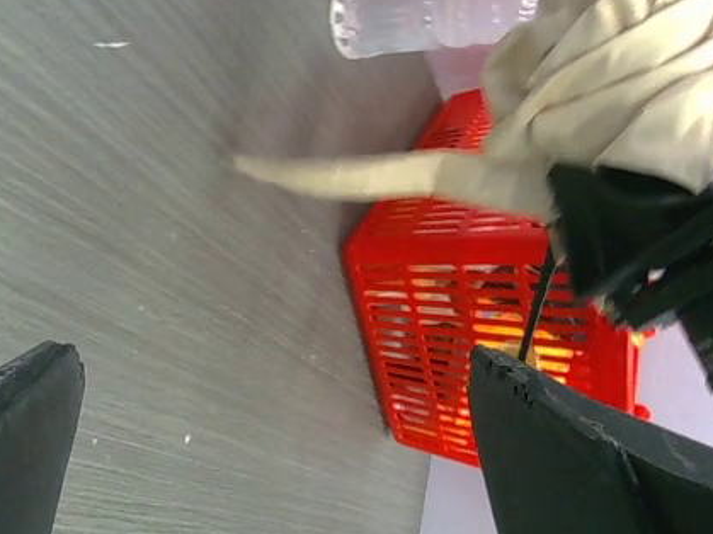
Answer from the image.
How far left/right must the TCP travel to sit in line with the fabric at (630, 72), in centimetres? Roughly is fine.
Answer: 17 to the right
distance camera the fabric at (630, 72)
[centimetres] Roughly is fine.
Answer: 32
